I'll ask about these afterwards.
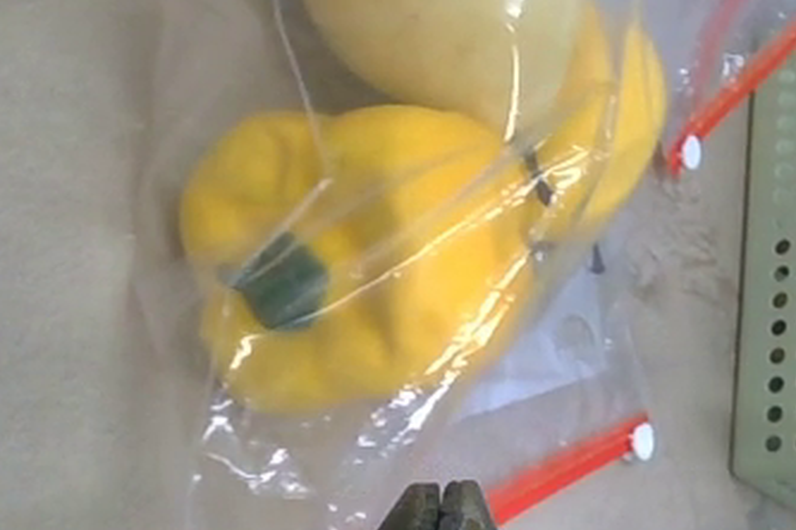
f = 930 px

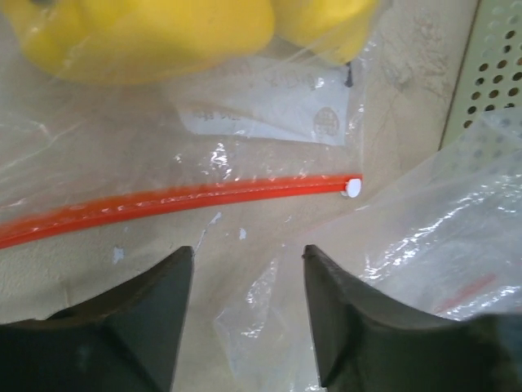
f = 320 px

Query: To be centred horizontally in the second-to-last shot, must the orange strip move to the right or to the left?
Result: Left.
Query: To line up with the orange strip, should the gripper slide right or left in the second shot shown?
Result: Left.
